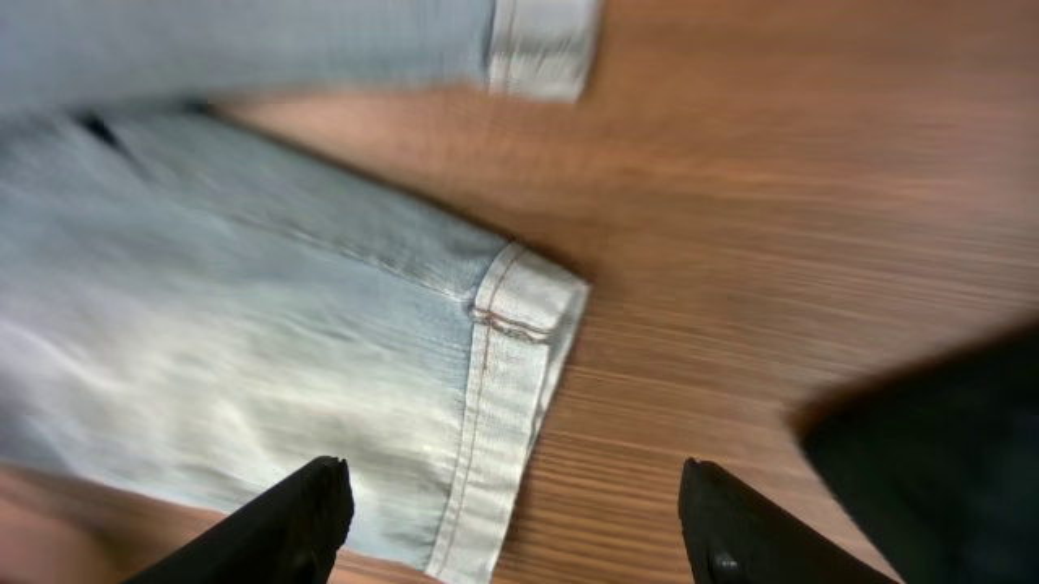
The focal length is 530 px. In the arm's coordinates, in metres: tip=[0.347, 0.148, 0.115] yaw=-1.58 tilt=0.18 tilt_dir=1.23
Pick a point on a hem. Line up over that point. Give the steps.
Hem: at (531, 297)
Where the gripper would land: (570, 260)
Gap right in the picture ≈ -0.016 m
Gap up in the picture ≈ -0.018 m
Picture right, in the arm's axes = (cos(yaw), sin(yaw)) = (cos(-1.58), sin(-1.58)) = (-0.009, -1.000)
Picture up, in the arm's axes = (-sin(yaw), cos(yaw)) = (1.000, -0.009)
Move = gap right × picture right + gap up × picture up = -0.016 × (-0.009, -1.000) + (-0.018) × (1.000, -0.009) = (-0.018, 0.016) m
New position = tip + move = (0.347, 0.148) + (-0.018, 0.016) = (0.329, 0.164) m
Distance to move = √((-0.018)² + 0.016²) = 0.024 m
Lined up to begin with (within 0.02 m)? 0.024 ≥ 0.02, so no
